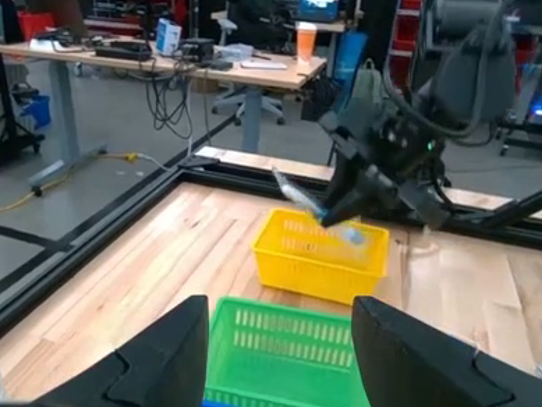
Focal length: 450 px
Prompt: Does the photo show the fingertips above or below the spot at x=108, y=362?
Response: above

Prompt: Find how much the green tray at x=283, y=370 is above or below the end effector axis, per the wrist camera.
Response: 21.2 cm down

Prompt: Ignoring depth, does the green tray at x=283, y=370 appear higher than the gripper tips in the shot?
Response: no

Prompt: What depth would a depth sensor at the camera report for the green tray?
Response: 43.8 cm

